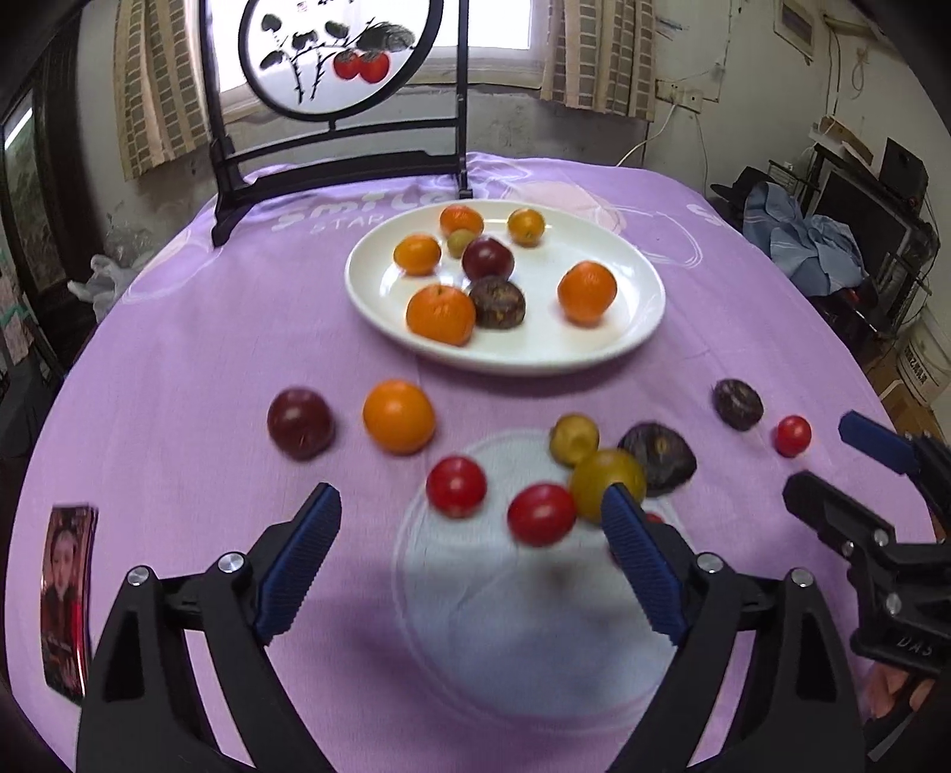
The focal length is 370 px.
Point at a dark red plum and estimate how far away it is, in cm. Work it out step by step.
Location: (488, 258)
Opposite edges: (461, 260), (513, 256)
Size in pixels = √((513 - 461)² + (260 - 256)²) = 52 px
Physical size ≈ 4.0 cm
Distance from the camera = focal length · physical size / size in pixels = 370 · 4.0 / 52 = 28.5 cm
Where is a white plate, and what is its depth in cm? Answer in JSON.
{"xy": [624, 279], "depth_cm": 29.3}
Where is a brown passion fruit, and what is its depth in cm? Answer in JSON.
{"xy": [497, 301], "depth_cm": 24.1}
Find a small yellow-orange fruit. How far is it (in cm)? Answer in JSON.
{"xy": [526, 226], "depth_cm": 31.9}
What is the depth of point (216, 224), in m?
0.38
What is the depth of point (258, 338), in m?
0.25
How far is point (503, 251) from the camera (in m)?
0.27
